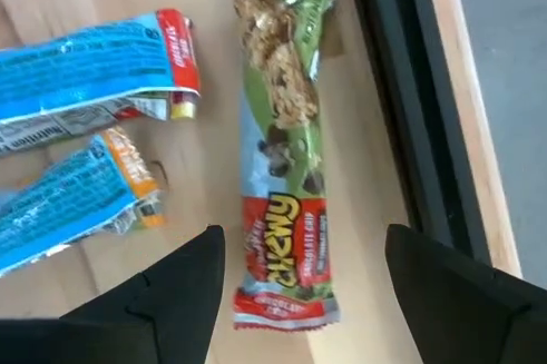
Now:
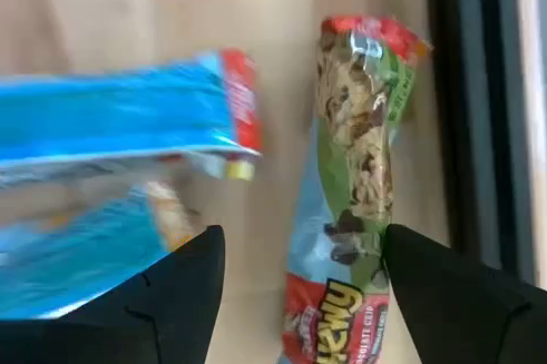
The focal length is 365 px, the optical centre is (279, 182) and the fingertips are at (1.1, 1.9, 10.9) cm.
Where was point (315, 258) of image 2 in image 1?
[257, 176]
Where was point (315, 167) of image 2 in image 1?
[243, 94]
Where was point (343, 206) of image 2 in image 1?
[268, 121]
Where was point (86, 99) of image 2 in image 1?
[37, 62]
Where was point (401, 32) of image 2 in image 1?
out of view
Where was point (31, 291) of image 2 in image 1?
[11, 238]
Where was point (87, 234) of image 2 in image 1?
[55, 183]
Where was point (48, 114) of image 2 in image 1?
[5, 79]
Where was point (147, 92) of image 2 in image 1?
[90, 49]
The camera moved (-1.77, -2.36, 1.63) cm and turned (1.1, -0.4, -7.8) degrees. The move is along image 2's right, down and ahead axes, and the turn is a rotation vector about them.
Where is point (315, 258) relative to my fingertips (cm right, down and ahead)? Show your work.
Same point in image 1: (257, 176)
Lens distortion: small
Without the rotation = (257, 176) rotated by (-1.1, 0.4, 7.8) degrees = (260, 180)
Parallax in y = 180 - 258 = -78 px
Pixels from centre = 180 - 182 = -2 px
Depth = (focal length * move down - pixels from centre * move ahead) / parallax = (365 * (-2.36) - (-2) * 1.63) / (-78) = (-861.4 - (-3.26)) / (-78) = -858.14 / (-78) = 11.0 cm
Right of the camera = (x - centre x) * depth / focal length = (315 - 279) * 11.0 / 365 = 1.1 cm
Down from the camera = (y - centre y) * depth / focal length = (258 - 182) * 11.0 / 365 = 2.3 cm
Offset = (right, down, depth) - fingertips = (1.1, 2.3, 11.0) - (1.1, 1.9, 10.9) = (0.0, 0.4, 0.1) cm
Between the fingers? yes
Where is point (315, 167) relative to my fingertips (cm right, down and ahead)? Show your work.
Same point in image 1: (243, 94)
Lens distortion: small
Without the rotation = (243, 94) rotated by (-1.1, 0.4, 7.8) degrees = (257, 98)
Parallax in y = 98 - 167 = -69 px
Pixels from centre = 98 - 182 = -84 px
Depth = (focal length * move down - pixels from centre * move ahead) / parallax = (365 * (-2.36) - (-84) * 1.63) / (-69) = (-861.4 - (-136.92)) / (-69) = -724.48 / (-69) = 10.5 cm
Right of the camera = (x - centre x) * depth / focal length = (315 - 279) * 10.5 / 365 = 1.0 cm
Down from the camera = (y - centre y) * depth / focal length = (167 - 182) * 10.5 / 365 = -0.4 cm
Offset = (right, down, depth) - fingertips = (1.0, -0.4, 10.5) - (1.1, 1.9, 10.9) = (-0.1, -2.3, -0.4) cm
Between the fingers? no
